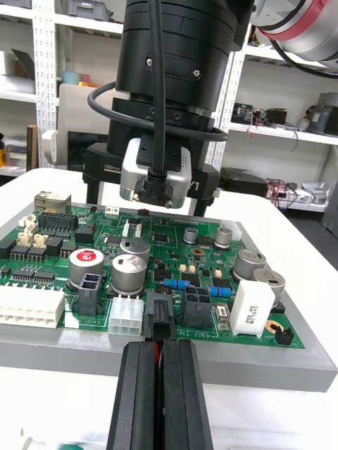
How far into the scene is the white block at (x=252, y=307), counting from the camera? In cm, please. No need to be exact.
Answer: 11 cm
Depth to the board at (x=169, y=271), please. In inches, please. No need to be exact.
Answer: 6 in
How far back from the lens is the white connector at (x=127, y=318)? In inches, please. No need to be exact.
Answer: 4 in
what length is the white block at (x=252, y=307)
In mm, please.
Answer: 24 mm
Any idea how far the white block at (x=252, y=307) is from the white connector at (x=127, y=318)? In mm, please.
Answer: 52 mm
